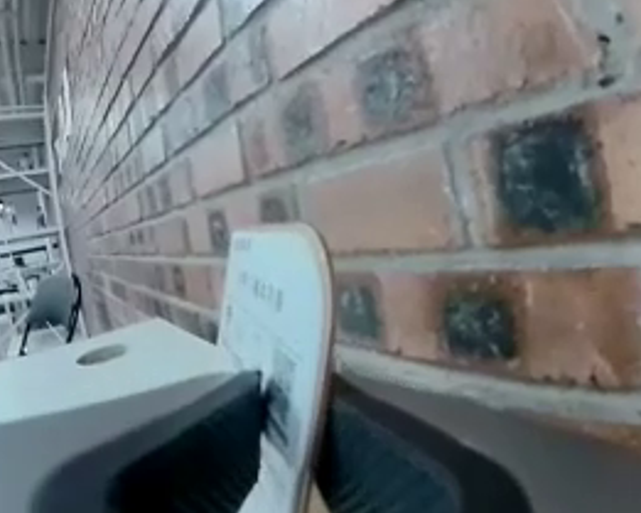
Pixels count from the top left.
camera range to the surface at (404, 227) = 7in
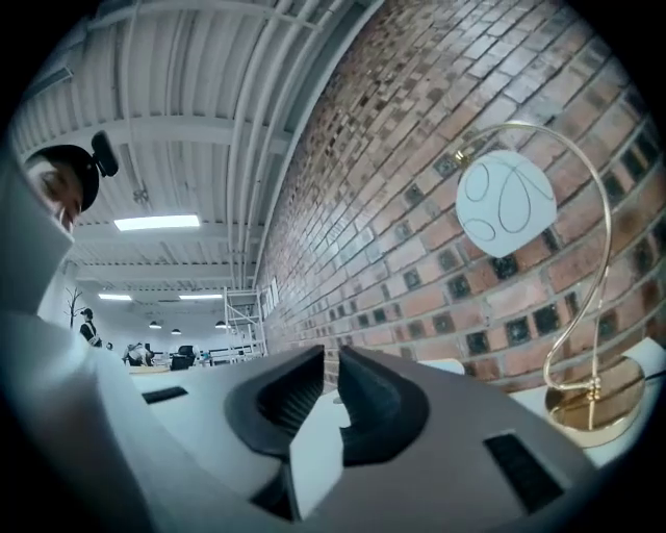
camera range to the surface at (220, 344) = 162in
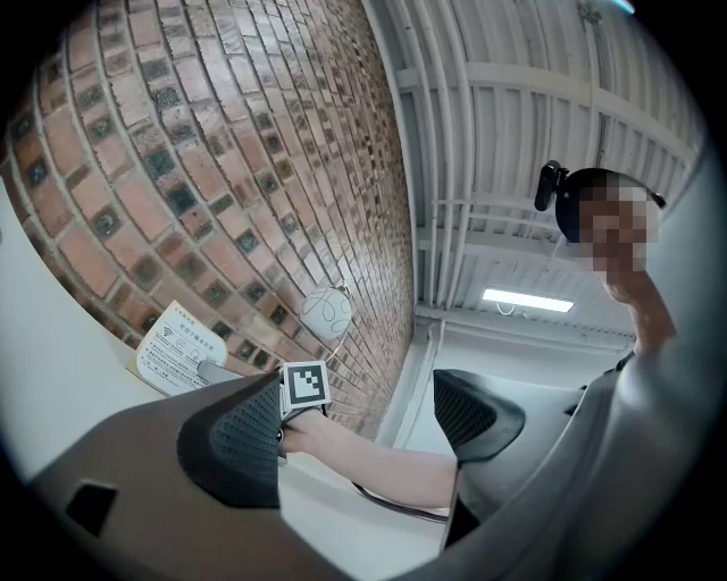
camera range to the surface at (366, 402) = 51in
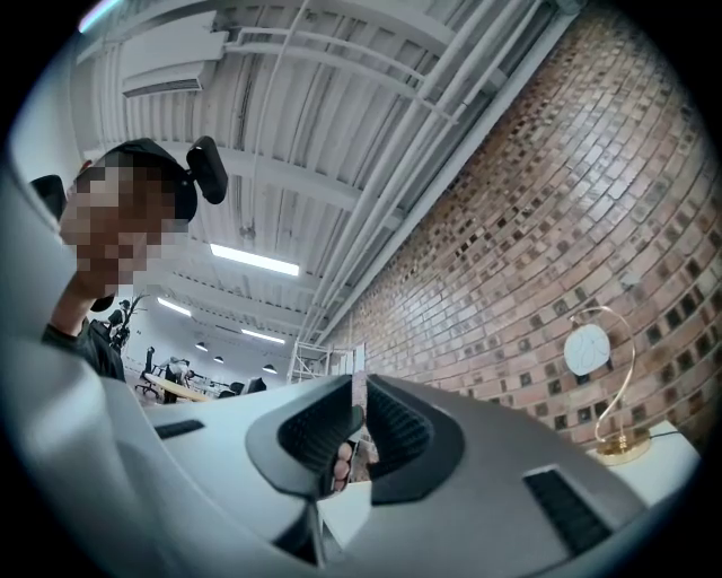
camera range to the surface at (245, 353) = 170in
